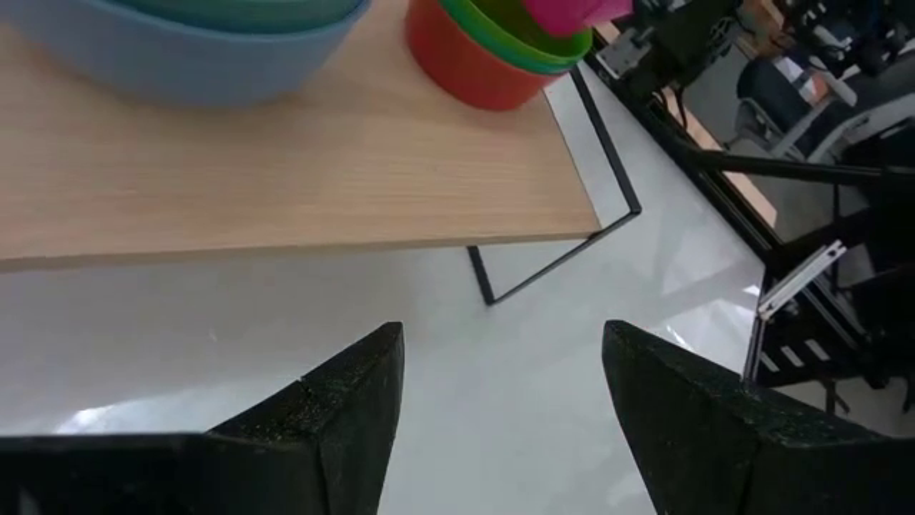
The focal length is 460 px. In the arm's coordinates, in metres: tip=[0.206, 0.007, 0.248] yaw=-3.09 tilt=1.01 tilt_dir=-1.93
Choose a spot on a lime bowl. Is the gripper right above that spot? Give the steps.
Lime bowl: pixel (522, 45)
Where the gripper would land: (265, 466)
Gap right in the picture ≈ 0.045 m
Gap up in the picture ≈ 0.187 m
Picture right, in the arm's axes = (cos(yaw), sin(yaw)) = (cos(-3.09), sin(-3.09)) = (-0.999, -0.052)
Picture up, in the arm's axes = (-sin(yaw), cos(yaw)) = (0.052, -0.999)
Move = gap right × picture right + gap up × picture up = 0.045 × (-0.999, -0.052) + 0.187 × (0.052, -0.999) = (-0.035, -0.189) m
Target = tip + move = (0.206, 0.007) + (-0.035, -0.189) = (0.171, -0.182) m
Distance to move = √((-0.035)² + (-0.189)²) = 0.192 m
Lined up (within 0.02 m)? 0.192 ≥ 0.02, so no
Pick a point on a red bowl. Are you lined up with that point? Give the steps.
Red bowl: pixel (472, 72)
Where the gripper would land: (265, 466)
Gap right in the picture ≈ 0.036 m
Gap up in the picture ≈ 0.196 m
Picture right, in the arm's axes = (cos(yaw), sin(yaw)) = (cos(-3.09), sin(-3.09)) = (-0.999, -0.052)
Picture up, in the arm's axes = (-sin(yaw), cos(yaw)) = (0.052, -0.999)
Move = gap right × picture right + gap up × picture up = 0.036 × (-0.999, -0.052) + 0.196 × (0.052, -0.999) = (-0.026, -0.198) m
Target = tip + move = (0.206, 0.007) + (-0.026, -0.198) = (0.180, -0.191) m
Distance to move = √((-0.026)² + (-0.198)²) = 0.200 m
Lined up (within 0.02 m)? 0.200 ≥ 0.02, so no
